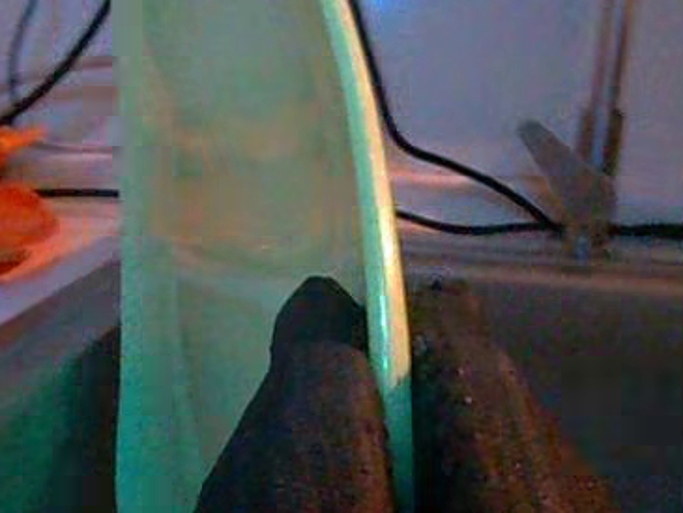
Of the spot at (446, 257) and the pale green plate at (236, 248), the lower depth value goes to the pale green plate at (236, 248).
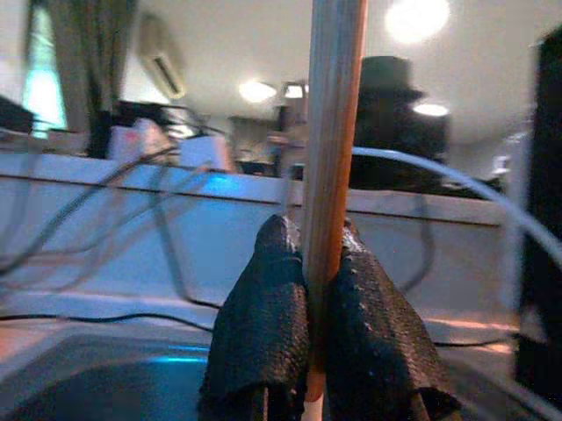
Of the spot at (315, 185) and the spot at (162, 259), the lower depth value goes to the spot at (315, 185).
